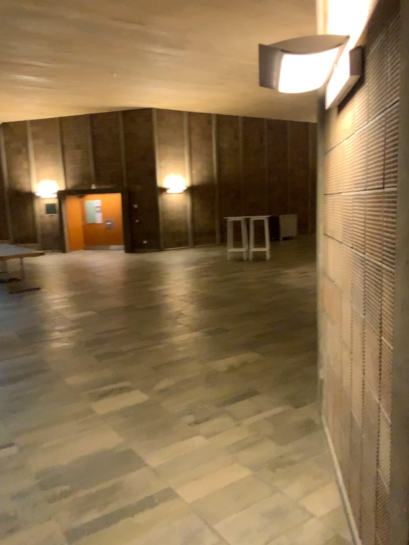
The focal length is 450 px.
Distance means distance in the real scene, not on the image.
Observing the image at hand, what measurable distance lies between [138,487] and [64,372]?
6.61 feet

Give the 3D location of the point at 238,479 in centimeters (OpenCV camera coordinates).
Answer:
(19, 117, 254)

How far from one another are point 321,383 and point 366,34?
2159 millimetres

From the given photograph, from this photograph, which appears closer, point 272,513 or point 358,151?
point 358,151

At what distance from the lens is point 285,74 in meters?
2.02

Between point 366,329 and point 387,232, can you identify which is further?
point 366,329

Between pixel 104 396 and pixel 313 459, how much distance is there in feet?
5.91

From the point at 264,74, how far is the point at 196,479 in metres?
2.16

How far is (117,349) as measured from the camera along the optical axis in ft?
15.9

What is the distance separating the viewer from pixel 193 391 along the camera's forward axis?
3721 mm

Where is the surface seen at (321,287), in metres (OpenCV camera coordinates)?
(0.75, 0.11, 2.91)

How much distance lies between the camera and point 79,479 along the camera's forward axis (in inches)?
102

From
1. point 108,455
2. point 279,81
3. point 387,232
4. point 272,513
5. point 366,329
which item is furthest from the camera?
point 108,455

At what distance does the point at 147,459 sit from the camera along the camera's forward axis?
2760 mm

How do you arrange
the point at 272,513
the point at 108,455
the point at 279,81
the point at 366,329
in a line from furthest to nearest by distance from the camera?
the point at 108,455
the point at 272,513
the point at 279,81
the point at 366,329

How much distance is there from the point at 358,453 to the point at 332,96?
162 centimetres

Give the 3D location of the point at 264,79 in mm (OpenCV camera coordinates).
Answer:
(272, -889, 2084)

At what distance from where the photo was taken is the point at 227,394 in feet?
12.0

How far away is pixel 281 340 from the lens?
493 cm

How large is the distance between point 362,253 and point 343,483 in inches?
50.1

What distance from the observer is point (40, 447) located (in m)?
2.96

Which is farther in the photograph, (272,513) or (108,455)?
(108,455)

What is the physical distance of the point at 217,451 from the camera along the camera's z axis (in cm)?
282
